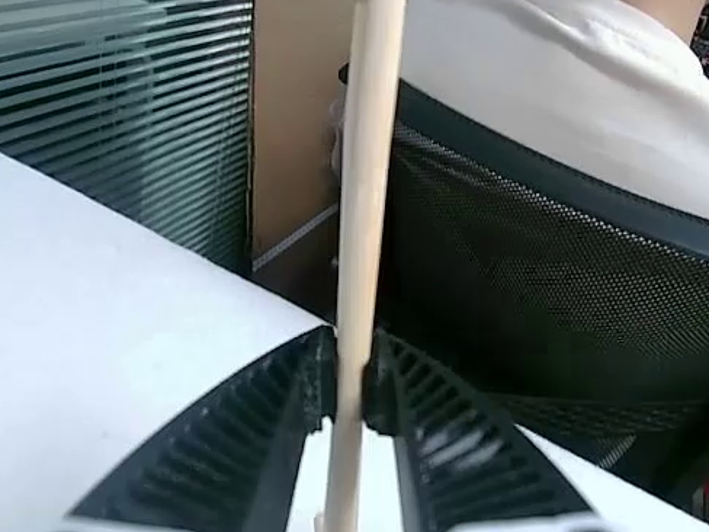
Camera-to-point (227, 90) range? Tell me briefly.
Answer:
Roughly 1225 millimetres.
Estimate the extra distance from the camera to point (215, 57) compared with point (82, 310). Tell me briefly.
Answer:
by 692 millimetres
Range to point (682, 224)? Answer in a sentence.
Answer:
I'd say 488 millimetres.
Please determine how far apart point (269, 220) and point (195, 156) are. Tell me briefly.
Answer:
roughly 200 millimetres
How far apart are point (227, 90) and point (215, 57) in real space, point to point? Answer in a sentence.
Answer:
I'd say 74 millimetres.
